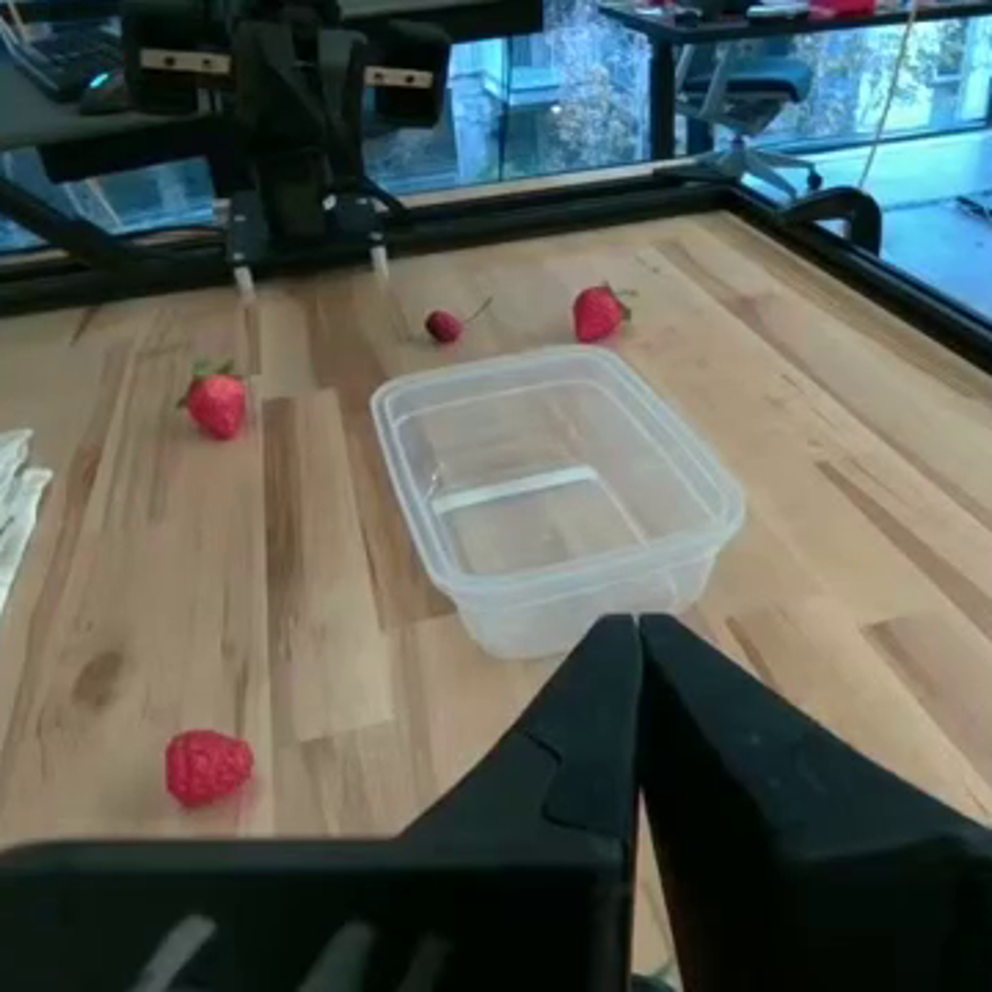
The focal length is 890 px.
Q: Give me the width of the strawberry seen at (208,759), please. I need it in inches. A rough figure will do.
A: 1 in.
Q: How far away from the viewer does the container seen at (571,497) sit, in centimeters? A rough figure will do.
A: 44 cm.
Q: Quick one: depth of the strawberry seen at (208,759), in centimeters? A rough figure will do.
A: 29 cm.
